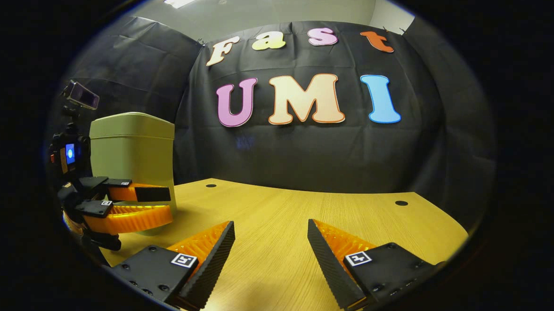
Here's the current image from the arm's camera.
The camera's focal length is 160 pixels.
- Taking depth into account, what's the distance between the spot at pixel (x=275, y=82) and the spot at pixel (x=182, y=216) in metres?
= 0.813
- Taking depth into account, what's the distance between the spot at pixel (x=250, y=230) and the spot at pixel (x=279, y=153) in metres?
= 0.485
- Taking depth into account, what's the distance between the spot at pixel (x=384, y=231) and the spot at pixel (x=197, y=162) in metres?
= 1.179
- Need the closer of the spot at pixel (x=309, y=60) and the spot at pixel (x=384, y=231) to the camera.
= spot at pixel (x=384, y=231)
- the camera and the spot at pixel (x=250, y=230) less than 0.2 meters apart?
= Nope
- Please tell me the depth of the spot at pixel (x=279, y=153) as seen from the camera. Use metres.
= 0.748
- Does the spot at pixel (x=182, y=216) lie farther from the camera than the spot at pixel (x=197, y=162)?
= Nope
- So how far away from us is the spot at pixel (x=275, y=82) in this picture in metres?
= 0.716
